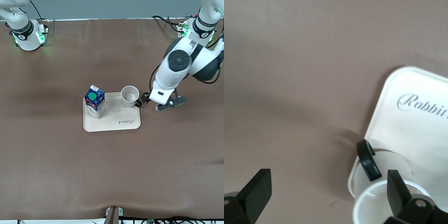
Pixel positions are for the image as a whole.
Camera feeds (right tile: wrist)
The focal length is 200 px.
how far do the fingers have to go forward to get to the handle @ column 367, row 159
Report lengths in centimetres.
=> 6.9 cm or so.
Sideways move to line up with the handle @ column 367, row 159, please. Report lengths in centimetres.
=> 4.0 cm to the right to line up with the handle @ column 367, row 159.
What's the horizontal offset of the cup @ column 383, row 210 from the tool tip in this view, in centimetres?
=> Something like 6.0 cm to the right.
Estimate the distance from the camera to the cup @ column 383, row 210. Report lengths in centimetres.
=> It's about 24.4 cm away.
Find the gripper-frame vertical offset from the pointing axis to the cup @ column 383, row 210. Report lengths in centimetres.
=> Estimate: 7.3 cm down.
